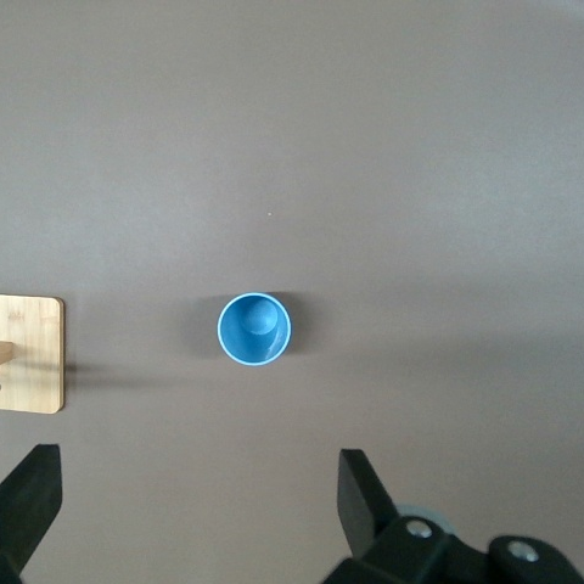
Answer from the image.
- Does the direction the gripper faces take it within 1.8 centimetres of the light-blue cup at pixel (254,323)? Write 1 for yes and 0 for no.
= 0
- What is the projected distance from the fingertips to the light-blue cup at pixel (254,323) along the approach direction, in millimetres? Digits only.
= 444
